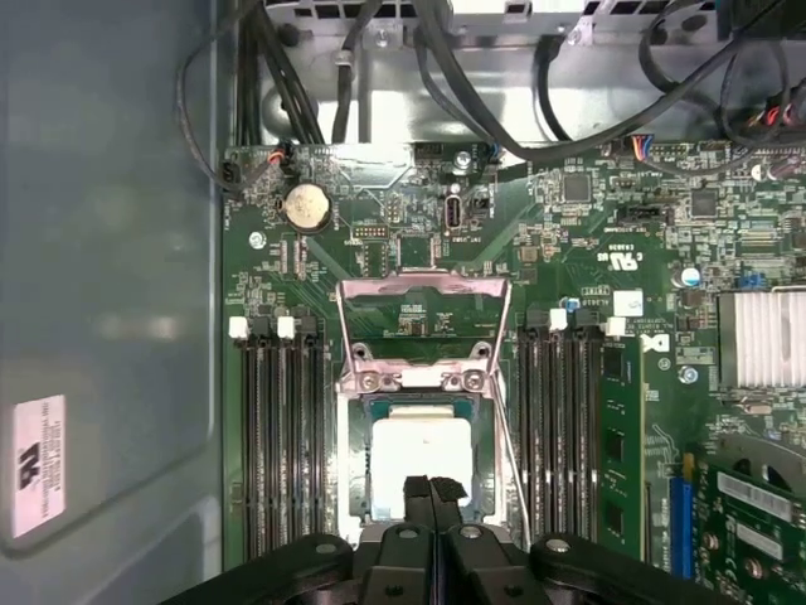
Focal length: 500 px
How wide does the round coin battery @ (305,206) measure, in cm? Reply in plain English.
The real-world width of the round coin battery @ (305,206) is close to 2.2cm.
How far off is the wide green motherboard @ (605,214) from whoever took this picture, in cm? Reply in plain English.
The wide green motherboard @ (605,214) sits 22.8cm from the camera.
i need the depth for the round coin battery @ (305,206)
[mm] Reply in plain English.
The distance from the camera to the round coin battery @ (305,206) is 224mm.
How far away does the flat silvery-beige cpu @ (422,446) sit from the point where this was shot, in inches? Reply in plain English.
The camera sees the flat silvery-beige cpu @ (422,446) at a depth of 8.6in.
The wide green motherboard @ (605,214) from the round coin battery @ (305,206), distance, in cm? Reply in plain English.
Straight-line distance, the wide green motherboard @ (605,214) to the round coin battery @ (305,206): 13.6cm.
